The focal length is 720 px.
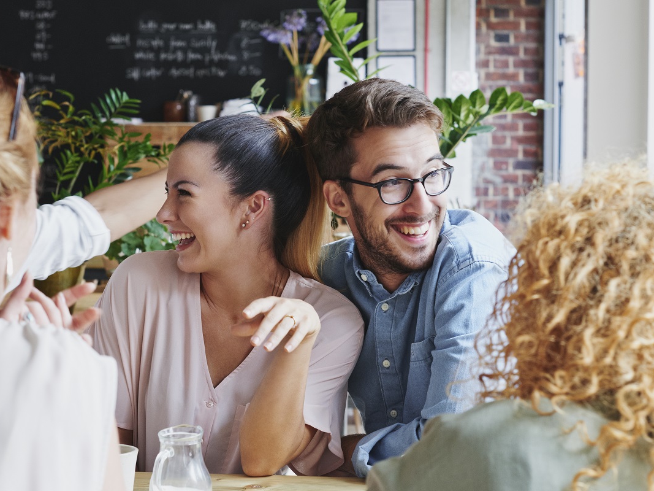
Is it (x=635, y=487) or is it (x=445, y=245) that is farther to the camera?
(x=445, y=245)

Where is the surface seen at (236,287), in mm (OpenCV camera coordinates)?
(-195, 90, 1537)

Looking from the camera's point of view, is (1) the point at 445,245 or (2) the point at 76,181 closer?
(1) the point at 445,245

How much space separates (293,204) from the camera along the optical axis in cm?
160

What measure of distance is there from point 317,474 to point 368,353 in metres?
0.26

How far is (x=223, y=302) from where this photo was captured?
1.53 meters

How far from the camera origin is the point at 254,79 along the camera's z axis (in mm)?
4994

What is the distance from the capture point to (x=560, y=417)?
70 cm

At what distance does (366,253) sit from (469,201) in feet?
11.7

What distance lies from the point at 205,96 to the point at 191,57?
11.3 inches

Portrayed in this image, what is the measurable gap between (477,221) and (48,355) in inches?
42.3

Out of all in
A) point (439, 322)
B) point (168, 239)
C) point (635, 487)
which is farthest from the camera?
point (168, 239)

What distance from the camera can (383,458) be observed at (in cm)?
127

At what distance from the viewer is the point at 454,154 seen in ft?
6.52

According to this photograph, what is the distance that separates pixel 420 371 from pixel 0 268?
2.84 feet

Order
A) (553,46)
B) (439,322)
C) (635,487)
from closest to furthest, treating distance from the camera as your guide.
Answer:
(635,487) < (439,322) < (553,46)

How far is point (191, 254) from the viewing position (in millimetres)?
1476

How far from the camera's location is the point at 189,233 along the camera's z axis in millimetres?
1479

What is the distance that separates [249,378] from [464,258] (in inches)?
19.0

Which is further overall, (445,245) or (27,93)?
(27,93)

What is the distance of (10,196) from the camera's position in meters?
0.71

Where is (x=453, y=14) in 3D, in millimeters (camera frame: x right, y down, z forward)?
(851, -1556, 4844)

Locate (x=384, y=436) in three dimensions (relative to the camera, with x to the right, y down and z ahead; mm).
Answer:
(105, 347, 1305)
